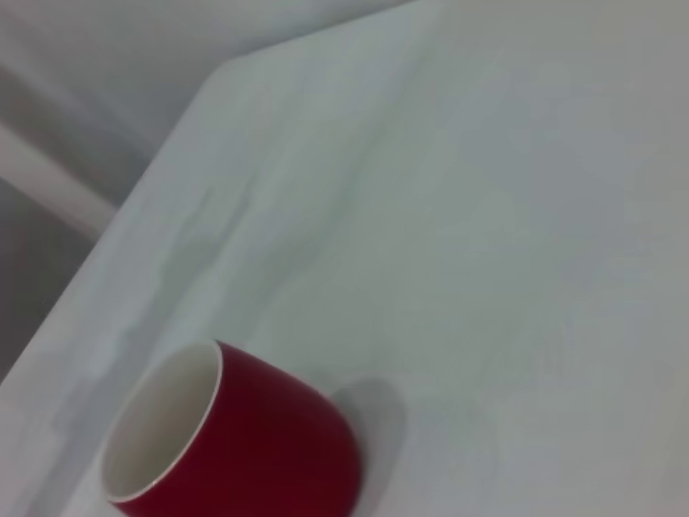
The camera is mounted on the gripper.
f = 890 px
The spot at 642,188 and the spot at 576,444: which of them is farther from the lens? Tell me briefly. I think the spot at 642,188.
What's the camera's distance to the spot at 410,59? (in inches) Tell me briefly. 23.6 inches.
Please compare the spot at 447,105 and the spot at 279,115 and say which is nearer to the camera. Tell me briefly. The spot at 447,105 is closer.
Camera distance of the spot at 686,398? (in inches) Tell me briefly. Somewhere near 11.6 inches.
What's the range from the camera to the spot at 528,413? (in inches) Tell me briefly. Approximately 13.5 inches.
